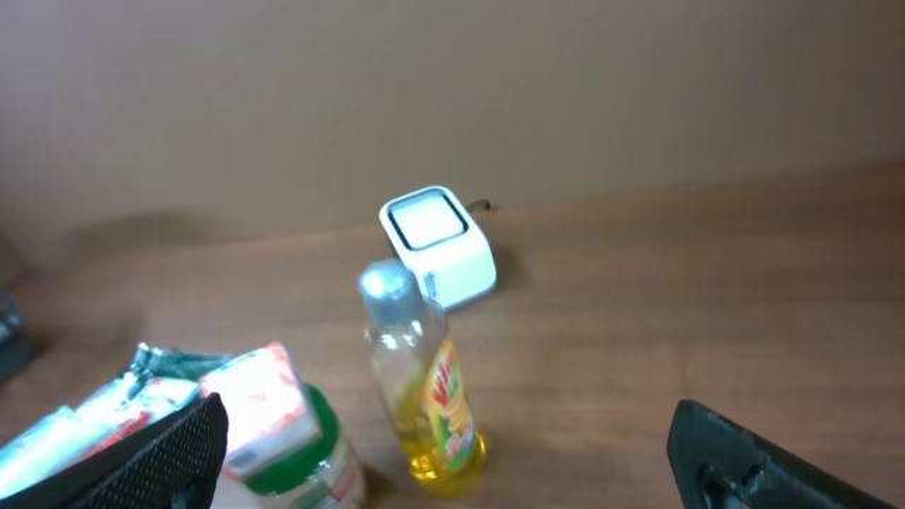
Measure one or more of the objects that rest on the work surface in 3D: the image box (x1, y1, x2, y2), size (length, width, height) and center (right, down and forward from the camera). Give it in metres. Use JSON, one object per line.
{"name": "clear oil bottle", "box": [359, 260, 486, 496], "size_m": [0.047, 0.030, 0.165], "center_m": [-0.015, 0.085, 0.276]}

